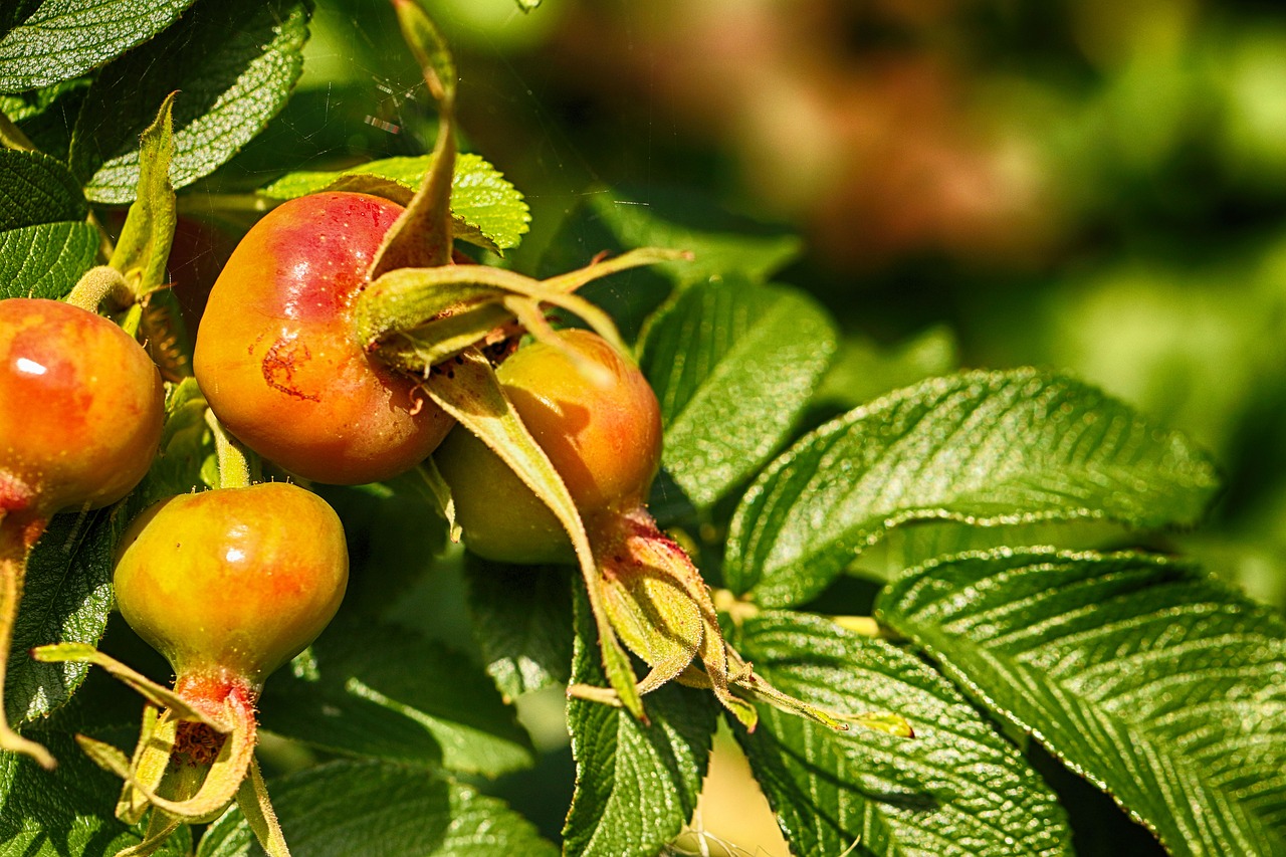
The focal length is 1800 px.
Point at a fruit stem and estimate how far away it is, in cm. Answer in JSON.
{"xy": [229, 456], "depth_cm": 14.4}
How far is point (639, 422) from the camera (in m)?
0.153
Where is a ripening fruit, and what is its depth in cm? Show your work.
Pixel: (310, 348)
Endpoints: (276, 209), (344, 484)
Apparent size = sqrt((344 - 276)^2 + (484 - 209)^2) = 283 px
Actual size ≈ 2.2 cm
Depth = focal length * actual size / apparent size = 1800 * 2.2 / 283 = 14.0 cm
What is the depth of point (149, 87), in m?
0.164
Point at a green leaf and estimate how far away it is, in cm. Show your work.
Pixel: (955, 473)
Endpoints: (735, 516), (1180, 435)
Apparent size = sqrt((1180 - 735)^2 + (516 - 435)^2) = 452 px
Actual size ≈ 4.8 cm
Depth = focal length * actual size / apparent size = 1800 * 4.8 / 452 = 19.1 cm
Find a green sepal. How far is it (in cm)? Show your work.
Pixel: (541, 477)
Endpoints: (458, 357), (641, 717)
Apparent size = sqrt((641 - 458)^2 + (717 - 357)^2) = 404 px
Actual size ≈ 3.2 cm
Depth = focal length * actual size / apparent size = 1800 * 3.2 / 404 = 14.3 cm
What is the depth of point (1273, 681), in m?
0.179
